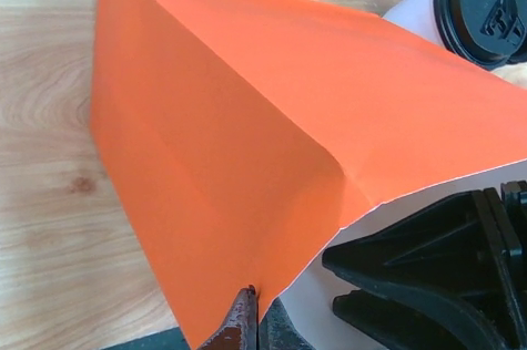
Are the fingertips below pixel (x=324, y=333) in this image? No
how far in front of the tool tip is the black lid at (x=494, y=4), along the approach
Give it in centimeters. 29.3 centimeters
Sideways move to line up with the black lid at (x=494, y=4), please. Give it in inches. Right by 7.0 inches
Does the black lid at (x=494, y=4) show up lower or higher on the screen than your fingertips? Higher
